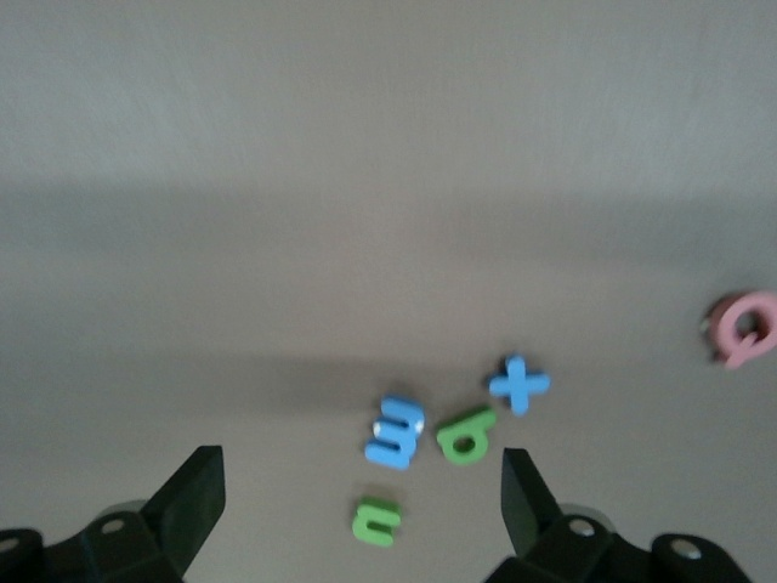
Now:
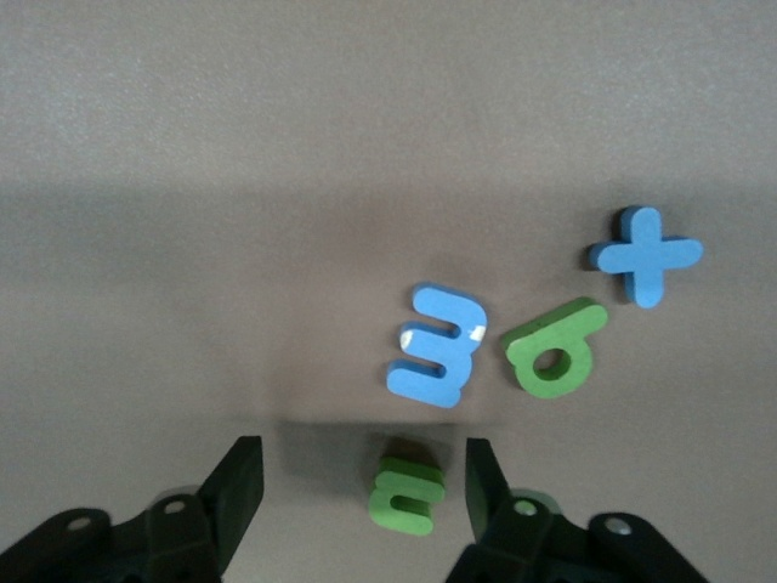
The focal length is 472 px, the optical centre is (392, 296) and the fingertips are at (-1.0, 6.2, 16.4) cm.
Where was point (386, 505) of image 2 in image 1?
[363, 526]
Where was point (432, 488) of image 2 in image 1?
[393, 516]
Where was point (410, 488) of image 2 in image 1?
[379, 516]
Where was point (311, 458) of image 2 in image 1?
[316, 495]
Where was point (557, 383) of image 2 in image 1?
[467, 456]
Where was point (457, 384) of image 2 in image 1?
[407, 456]
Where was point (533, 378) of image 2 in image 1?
[453, 453]
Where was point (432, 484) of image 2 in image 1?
[393, 513]
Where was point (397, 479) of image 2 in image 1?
[371, 510]
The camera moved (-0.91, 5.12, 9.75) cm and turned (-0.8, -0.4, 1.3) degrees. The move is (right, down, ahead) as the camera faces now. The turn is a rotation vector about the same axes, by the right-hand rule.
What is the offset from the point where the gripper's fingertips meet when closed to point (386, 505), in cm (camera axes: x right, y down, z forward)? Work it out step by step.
Match in image 1: (363, 526)
Lens distortion: small
With the camera's turn undone = (363, 526) rotated by (0.8, 0.4, -1.3) degrees = (372, 518)
Shift in x = 372 − 386 = -14 px
Pixels from centre = 372 − 392 = -20 px
Depth = (focal length × move right − pixels from centre × move ahead) ÷ shift = (472 × (-0.91) − (-20) × 9.75) ÷ (-14) = (-429.52 − (-195)) ÷ (-14) = -234.52 ÷ (-14) = 16.8 cm
Right of the camera = (x − centre x) × depth ÷ focal length = (386 − 392) × 16.8 ÷ 472 = -0.2 cm
Down from the camera = (y − centre y) × depth ÷ focal length = (505 − 296) × 16.8 ÷ 472 = 7.4 cm
Offset = (right, down, depth) − fingertips = (-0.2, 7.4, 16.8) − (-1.0, 6.2, 16.4) = (0.8, 1.2, 0.4) cm
Is that point where the fingertips would close? maybe
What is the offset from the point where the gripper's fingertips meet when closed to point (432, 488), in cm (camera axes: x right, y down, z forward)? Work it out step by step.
Match in image 1: (393, 516)
Lens distortion: small
With the camera's turn undone = (393, 516) rotated by (0.8, 0.4, -1.3) degrees = (401, 508)
Shift in x = 401 − 432 = -31 px
Pixels from centre = 401 − 392 = 9 px
Depth = (focal length × move right − pixels from centre × move ahead) ÷ shift = (472 × (-0.91) − 9 × 9.75) ÷ (-31) = (-429.52 − 87.75) ÷ (-31) = -517.27 ÷ (-31) = 16.7 cm
Right of the camera = (x − centre x) × depth ÷ focal length = (432 − 392) × 16.7 ÷ 472 = 1.4 cm
Down from the camera = (y − centre y) × depth ÷ focal length = (488 − 296) × 16.7 ÷ 472 = 6.8 cm
Offset = (right, down, depth) − fingertips = (1.4, 6.8, 16.7) − (-1.0, 6.2, 16.4) = (2.4, 0.6, 0.3) cm
Is that point where the fingertips would close? maybe
